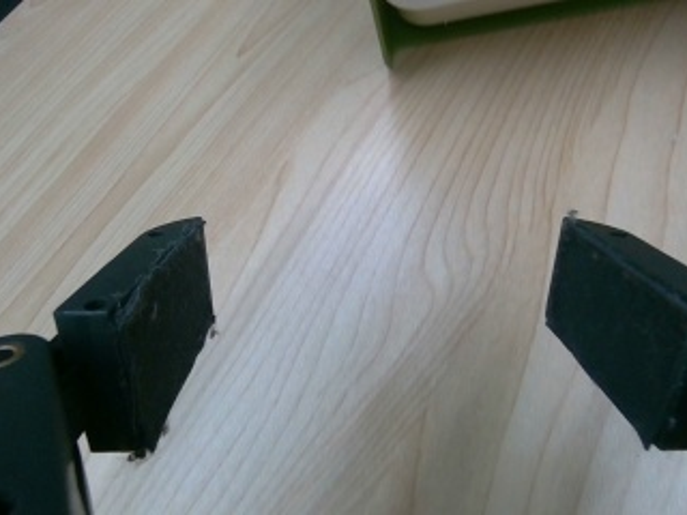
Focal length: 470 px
Looking at this photo, what's the depth of the surface at column 205, row 483?
A) 1.4 inches B) 3.5 inches C) 5.7 inches D) 2.2 inches
C

How far away does the surface at column 215, row 378 sit from the point where this was shot?
A) 6.3 inches B) 10.0 inches
A

What's the depth of the surface at column 205, row 402 in this frame?
A) 6.2 inches B) 9.7 inches C) 15.3 inches
A

Find the depth of the surface at column 250, row 320.
A) 18.1 inches B) 10.9 inches C) 6.5 inches
C

How far off is the surface at column 559, row 69 from the surface at column 250, row 320?
A) 5.9 inches B) 10.4 inches
A

How far from the camera would you say the surface at column 559, row 69 is?
A) 10.2 inches B) 7.0 inches C) 14.9 inches
B

